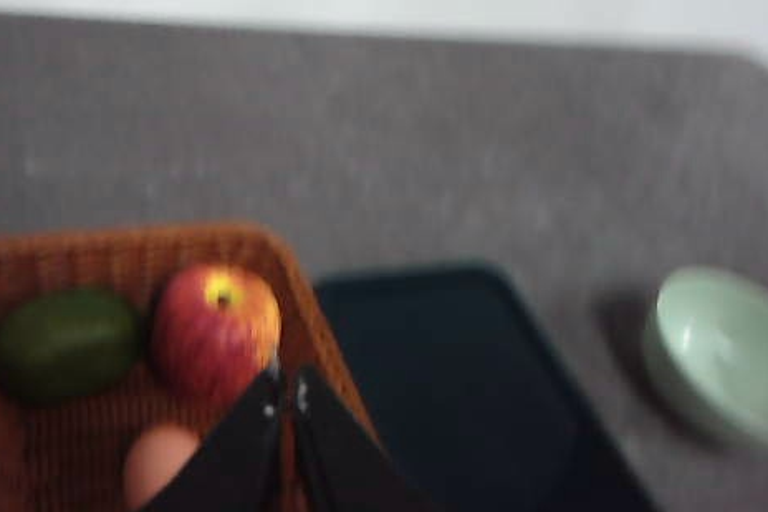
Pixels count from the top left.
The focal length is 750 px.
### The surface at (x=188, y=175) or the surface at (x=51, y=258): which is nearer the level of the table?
The surface at (x=188, y=175).

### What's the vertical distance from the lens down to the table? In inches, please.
15.4 inches.

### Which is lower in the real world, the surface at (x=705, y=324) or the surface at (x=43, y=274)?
The surface at (x=705, y=324).

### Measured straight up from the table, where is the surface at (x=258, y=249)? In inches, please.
2.3 inches.

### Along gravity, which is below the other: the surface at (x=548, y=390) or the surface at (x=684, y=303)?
The surface at (x=548, y=390).

